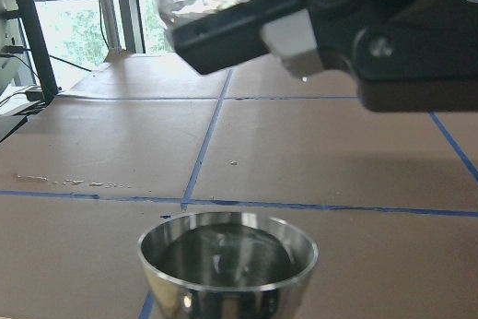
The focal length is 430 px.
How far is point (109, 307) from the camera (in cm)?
43.9
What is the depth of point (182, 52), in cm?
14.7
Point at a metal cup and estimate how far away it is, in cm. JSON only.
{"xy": [227, 274], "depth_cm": 15.7}
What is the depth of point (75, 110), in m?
0.948
